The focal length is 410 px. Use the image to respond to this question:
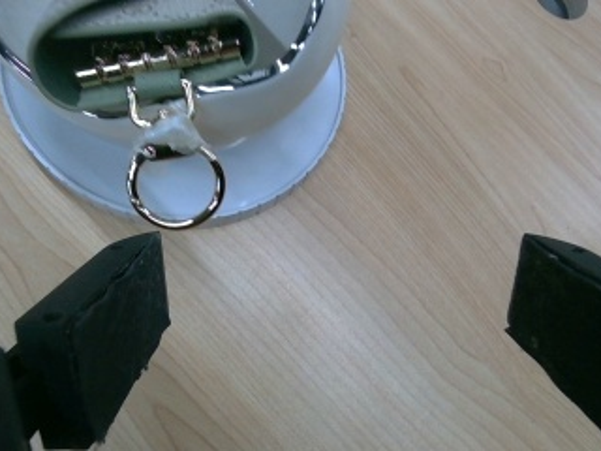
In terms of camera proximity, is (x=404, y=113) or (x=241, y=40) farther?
(x=404, y=113)

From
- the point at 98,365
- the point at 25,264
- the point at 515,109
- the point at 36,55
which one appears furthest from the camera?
the point at 515,109

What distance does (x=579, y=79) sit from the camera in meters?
0.283

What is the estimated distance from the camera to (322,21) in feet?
0.420

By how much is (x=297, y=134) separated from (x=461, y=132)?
108mm

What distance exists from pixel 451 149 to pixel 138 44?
18.8cm

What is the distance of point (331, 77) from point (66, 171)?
14.2cm

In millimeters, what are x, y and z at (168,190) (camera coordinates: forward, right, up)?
(189, -61, 16)

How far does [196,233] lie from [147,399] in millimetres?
77

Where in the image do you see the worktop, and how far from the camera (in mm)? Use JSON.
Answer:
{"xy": [431, 141], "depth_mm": 243}

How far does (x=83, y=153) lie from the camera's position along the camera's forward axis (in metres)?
0.185

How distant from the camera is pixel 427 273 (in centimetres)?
22.2

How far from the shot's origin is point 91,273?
0.075 meters

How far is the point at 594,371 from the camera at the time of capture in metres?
0.071

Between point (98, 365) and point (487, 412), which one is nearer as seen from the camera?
point (98, 365)

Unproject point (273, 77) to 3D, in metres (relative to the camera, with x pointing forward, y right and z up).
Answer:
(0.127, -0.008, 0.046)

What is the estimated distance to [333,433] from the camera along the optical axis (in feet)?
0.629

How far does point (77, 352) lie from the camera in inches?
2.38

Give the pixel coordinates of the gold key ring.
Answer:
(177, 188)
